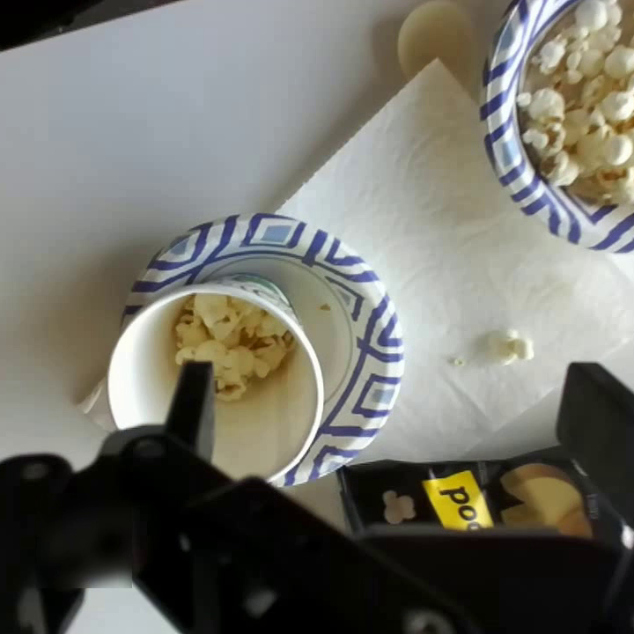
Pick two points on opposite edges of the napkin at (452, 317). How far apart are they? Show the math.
Physical size ≈ 18.1 cm
Edge pixels: (322, 167), (529, 406)
Size in pixels = √((529 - 322)² + (406 - 167)²) = 316 px
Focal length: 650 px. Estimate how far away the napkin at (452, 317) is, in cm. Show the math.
Depth = focal length × physical size / size in pixels = 650 × 18.1 / 316 = 37.2 cm
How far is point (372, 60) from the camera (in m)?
0.333
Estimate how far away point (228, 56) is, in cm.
33.9
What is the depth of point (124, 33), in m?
0.341
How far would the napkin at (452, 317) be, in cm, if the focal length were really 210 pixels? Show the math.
Depth = focal length × physical size / size in pixels = 210 × 18.1 / 316 = 12.0 cm
